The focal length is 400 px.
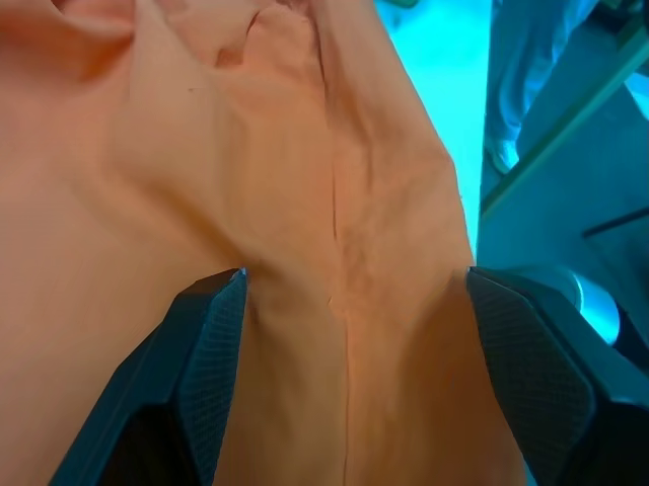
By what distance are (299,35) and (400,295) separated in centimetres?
11.5

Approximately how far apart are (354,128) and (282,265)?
2.42 inches

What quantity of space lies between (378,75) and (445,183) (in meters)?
0.051

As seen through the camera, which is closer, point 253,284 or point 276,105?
point 253,284

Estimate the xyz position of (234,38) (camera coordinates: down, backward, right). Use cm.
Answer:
(-8.0, -15.2, -3.5)

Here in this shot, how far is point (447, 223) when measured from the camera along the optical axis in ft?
0.379

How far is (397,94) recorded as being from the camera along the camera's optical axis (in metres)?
0.140

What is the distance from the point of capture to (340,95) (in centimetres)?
14.4

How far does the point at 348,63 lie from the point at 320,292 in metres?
0.090

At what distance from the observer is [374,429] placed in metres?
0.094

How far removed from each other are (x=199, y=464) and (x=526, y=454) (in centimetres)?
5.9

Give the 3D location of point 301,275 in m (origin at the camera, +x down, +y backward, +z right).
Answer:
(0.008, -0.106, -0.006)

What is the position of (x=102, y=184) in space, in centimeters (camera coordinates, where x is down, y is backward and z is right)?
(-1.6, -10.2, -5.7)

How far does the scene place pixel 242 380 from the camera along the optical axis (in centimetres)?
9.3

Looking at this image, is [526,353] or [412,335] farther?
[412,335]

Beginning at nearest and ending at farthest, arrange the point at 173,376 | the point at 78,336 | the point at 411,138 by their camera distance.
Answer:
the point at 173,376 → the point at 78,336 → the point at 411,138

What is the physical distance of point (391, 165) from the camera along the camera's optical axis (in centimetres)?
13.0

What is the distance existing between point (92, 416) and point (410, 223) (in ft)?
0.294

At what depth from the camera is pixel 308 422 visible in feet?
0.295

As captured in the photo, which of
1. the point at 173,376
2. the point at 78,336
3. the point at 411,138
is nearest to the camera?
the point at 173,376

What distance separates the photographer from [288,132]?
137mm

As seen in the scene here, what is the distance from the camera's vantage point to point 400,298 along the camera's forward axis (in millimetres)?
108
